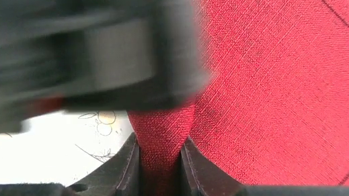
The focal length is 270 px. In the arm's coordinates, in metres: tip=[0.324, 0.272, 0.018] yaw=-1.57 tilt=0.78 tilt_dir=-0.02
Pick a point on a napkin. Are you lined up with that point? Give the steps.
Napkin: pixel (284, 62)
Where the gripper would land if it went straight down: (161, 139)
Error right in the picture ≈ 0.071 m
Error up in the picture ≈ 0.043 m
Picture right, in the arm's axes = (cos(yaw), sin(yaw)) = (cos(-1.57), sin(-1.57)) = (0.001, -1.000)
Picture up, in the arm's axes = (-sin(yaw), cos(yaw)) = (1.000, 0.001)
Move = error right * picture right + error up * picture up = 0.071 * (0.001, -1.000) + 0.043 * (1.000, 0.001) = (0.043, -0.071) m
Target = tip + move = (0.324, 0.272) + (0.043, -0.071) = (0.367, 0.201) m
Length of the move = sqrt(0.043^2 + (-0.071)^2) = 0.083 m
Lined up (within 0.02 m)? 0.083 >= 0.02, so no
